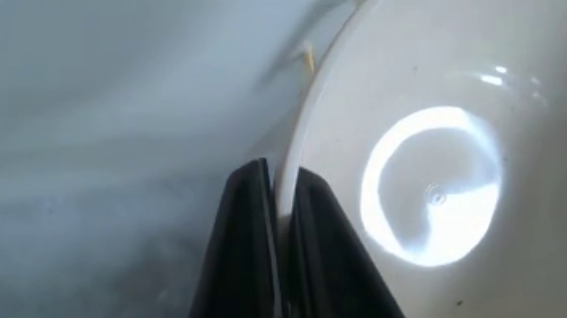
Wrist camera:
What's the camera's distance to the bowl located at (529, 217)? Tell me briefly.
Approximately 18.4 centimeters.
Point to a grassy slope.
I can't see the grassy slope here.
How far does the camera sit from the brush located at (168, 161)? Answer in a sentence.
There isn't a brush in this view.
